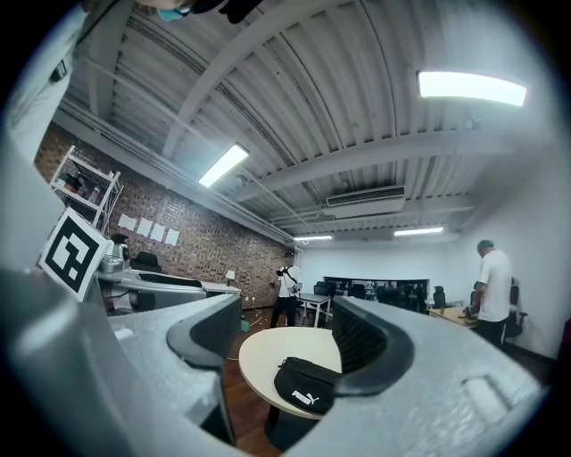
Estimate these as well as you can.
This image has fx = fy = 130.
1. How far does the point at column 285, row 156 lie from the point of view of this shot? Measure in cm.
Roughly 202.9cm.
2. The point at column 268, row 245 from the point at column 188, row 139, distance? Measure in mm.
Roughly 3574mm.
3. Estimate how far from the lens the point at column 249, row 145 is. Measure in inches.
Roughly 72.9in.
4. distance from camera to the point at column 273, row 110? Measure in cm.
Roughly 132.6cm.
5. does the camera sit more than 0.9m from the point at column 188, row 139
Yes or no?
Yes.
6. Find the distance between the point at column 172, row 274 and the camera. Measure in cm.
Roughly 207.2cm.
